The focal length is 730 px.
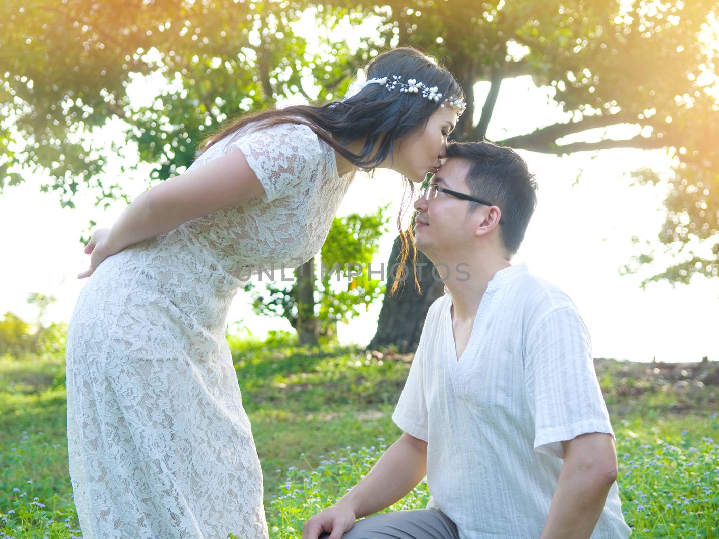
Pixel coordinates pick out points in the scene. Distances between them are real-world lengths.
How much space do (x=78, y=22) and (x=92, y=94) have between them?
88 cm

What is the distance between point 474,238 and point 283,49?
22.9 ft

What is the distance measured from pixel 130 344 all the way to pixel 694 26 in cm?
697

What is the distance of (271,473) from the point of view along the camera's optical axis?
211 inches

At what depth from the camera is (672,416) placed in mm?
7675

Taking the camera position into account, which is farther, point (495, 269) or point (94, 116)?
point (94, 116)

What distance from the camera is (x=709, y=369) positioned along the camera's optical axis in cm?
1016

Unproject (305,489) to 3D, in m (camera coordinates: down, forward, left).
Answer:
(1.19, 3.96, 0.29)

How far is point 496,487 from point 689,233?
9978 millimetres

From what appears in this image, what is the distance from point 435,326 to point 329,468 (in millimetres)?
2528

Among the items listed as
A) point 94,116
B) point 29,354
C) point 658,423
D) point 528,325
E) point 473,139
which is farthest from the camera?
point 29,354

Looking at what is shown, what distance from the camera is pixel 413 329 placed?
1077cm

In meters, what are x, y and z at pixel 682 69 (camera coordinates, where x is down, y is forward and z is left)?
(-2.05, 7.55, -3.30)

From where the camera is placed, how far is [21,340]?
13305mm

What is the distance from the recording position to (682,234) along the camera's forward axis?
1121cm

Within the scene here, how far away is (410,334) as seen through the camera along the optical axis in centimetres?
1079

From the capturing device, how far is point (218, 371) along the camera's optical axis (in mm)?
2512

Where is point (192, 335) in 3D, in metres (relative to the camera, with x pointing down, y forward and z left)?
(0.22, 2.38, 0.54)

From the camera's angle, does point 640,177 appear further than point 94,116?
Yes

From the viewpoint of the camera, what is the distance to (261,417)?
288 inches

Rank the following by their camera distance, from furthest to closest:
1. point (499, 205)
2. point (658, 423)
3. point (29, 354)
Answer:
point (29, 354) → point (658, 423) → point (499, 205)

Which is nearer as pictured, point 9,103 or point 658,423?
point 658,423

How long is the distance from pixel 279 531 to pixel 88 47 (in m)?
6.53
